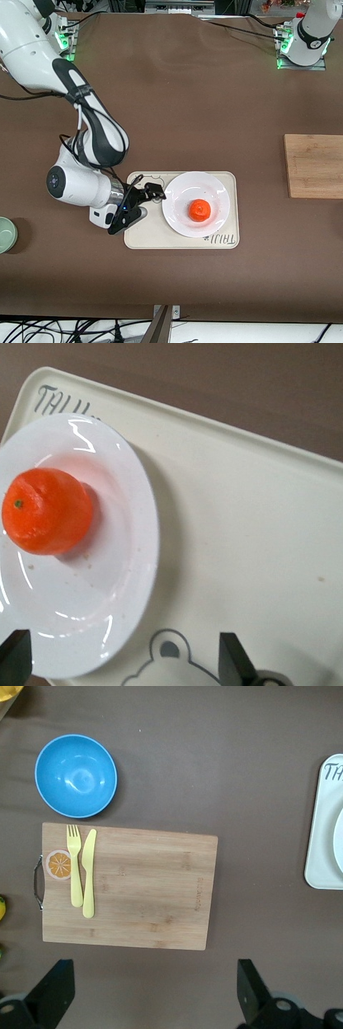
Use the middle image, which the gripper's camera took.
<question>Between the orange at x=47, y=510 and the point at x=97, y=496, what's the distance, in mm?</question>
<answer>50 mm</answer>
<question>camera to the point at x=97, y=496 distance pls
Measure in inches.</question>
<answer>10.6 in</answer>
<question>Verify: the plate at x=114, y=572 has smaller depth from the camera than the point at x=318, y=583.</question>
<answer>No</answer>
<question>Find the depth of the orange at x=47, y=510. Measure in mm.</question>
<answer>230 mm</answer>
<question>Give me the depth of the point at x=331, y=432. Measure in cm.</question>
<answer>21.1 cm</answer>
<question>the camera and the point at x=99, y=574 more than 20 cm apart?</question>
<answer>Yes</answer>
